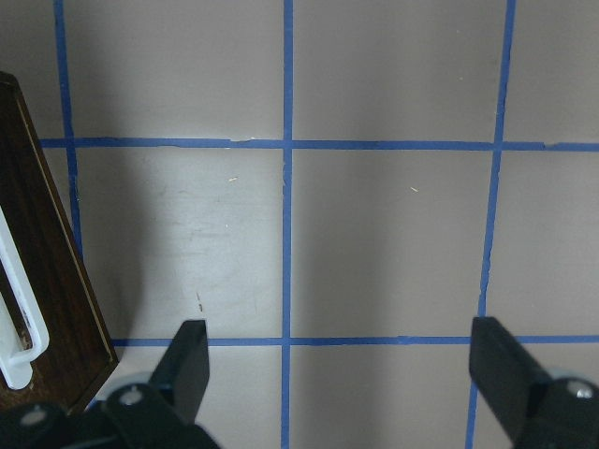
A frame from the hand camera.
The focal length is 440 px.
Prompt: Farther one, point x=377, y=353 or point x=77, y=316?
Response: point x=377, y=353

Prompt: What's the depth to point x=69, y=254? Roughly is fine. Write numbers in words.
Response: four hundred seventy-two millimetres

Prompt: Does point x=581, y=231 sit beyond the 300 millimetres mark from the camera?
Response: yes

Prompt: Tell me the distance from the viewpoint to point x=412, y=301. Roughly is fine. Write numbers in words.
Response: five hundred twenty-four millimetres

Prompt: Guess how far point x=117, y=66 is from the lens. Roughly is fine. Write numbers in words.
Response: four hundred sixty millimetres

